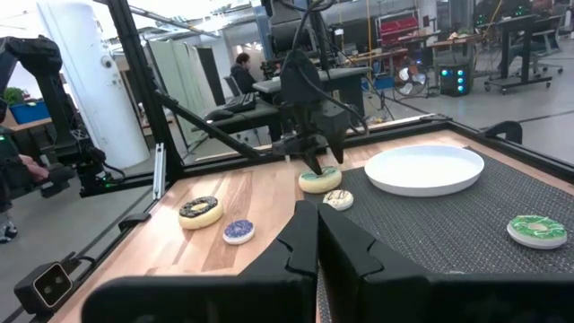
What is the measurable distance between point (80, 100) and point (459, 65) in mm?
4340

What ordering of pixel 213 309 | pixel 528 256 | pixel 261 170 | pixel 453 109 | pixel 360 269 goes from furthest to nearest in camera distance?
pixel 453 109
pixel 261 170
pixel 528 256
pixel 360 269
pixel 213 309

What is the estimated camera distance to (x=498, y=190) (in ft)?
1.40

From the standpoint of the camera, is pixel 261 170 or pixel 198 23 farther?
pixel 198 23

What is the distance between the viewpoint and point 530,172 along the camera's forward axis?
461mm

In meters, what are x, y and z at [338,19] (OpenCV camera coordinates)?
(0.564, -1.706, 3.434)

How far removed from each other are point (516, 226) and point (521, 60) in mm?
4511

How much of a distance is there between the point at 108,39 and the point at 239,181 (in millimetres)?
3428

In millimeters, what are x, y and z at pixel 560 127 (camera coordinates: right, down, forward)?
(2247, -299, 2407)

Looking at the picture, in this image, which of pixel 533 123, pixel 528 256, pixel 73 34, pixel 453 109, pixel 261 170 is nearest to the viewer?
pixel 528 256

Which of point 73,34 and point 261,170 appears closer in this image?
point 261,170

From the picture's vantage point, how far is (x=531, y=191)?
0.41 meters

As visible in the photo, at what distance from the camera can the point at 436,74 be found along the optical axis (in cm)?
375.4

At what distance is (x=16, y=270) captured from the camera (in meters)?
1.88

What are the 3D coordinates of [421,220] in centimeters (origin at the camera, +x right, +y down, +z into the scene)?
(17.9, 7.7, 39.8)

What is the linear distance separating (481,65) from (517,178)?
162.48 inches

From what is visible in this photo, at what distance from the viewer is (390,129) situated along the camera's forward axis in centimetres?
78.2

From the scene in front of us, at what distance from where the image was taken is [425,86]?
369.9 cm

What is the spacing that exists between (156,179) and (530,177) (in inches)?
28.79

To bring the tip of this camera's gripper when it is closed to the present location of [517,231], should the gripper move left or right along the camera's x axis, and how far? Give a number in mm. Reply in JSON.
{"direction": "right", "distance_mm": 242}

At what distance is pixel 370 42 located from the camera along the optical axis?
349.1 cm

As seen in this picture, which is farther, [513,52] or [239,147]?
[513,52]

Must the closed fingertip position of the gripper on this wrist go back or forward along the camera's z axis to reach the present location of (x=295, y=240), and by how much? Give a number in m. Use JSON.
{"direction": "back", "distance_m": 0.034}

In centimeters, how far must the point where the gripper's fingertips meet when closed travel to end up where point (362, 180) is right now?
46.2

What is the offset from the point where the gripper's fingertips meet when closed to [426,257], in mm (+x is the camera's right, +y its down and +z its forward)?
(143, 88, 219)

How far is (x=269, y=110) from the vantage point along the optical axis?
1257 mm

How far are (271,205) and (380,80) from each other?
11.372 ft
